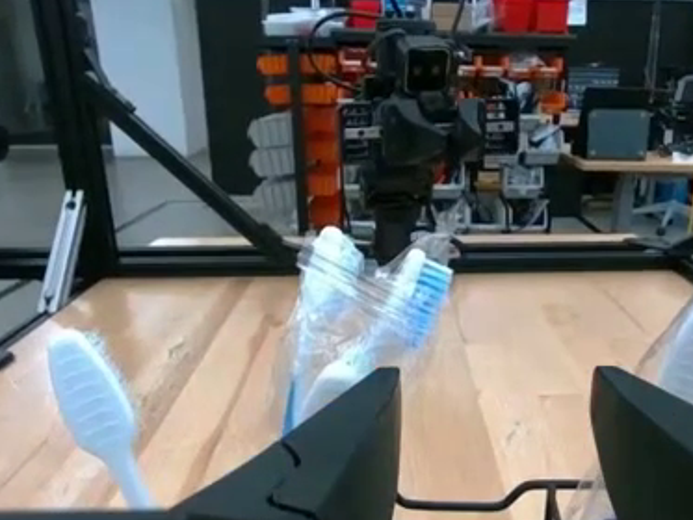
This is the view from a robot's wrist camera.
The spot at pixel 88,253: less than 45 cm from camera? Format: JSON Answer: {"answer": false}
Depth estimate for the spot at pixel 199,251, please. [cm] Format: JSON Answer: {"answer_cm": 80.9}
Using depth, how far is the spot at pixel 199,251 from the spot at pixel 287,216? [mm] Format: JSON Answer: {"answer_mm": 2209}
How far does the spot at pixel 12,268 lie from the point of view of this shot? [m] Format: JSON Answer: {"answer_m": 0.787}
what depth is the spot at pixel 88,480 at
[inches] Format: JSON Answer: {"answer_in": 15.4}
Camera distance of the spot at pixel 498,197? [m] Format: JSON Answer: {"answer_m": 2.416}
